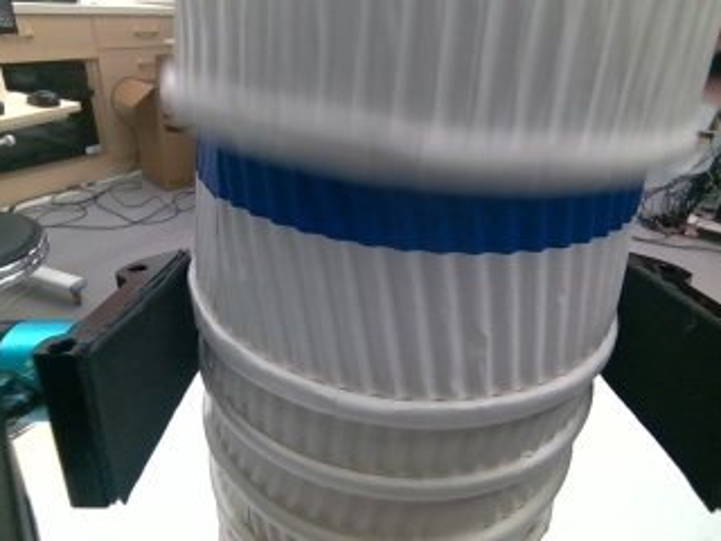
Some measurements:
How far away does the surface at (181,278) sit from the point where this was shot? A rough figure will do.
3 inches.
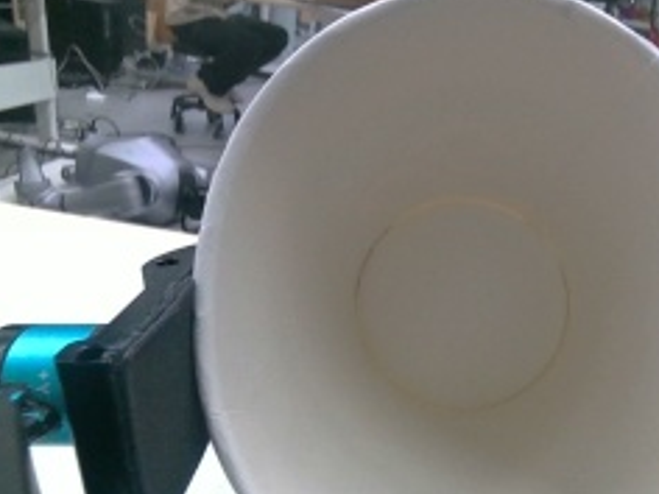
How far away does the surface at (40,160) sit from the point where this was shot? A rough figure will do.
97 inches.
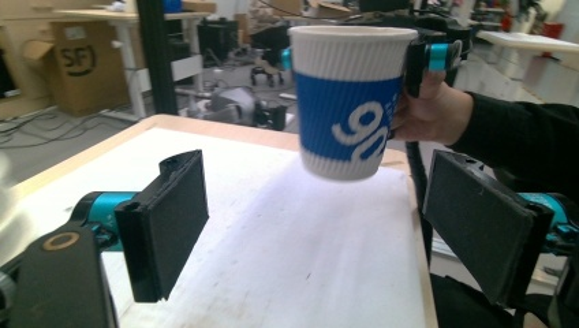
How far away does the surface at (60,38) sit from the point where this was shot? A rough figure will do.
81 inches.
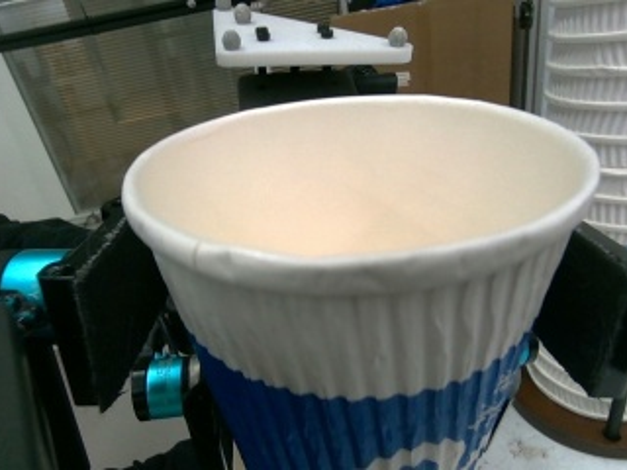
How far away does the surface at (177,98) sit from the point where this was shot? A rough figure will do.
101 inches.
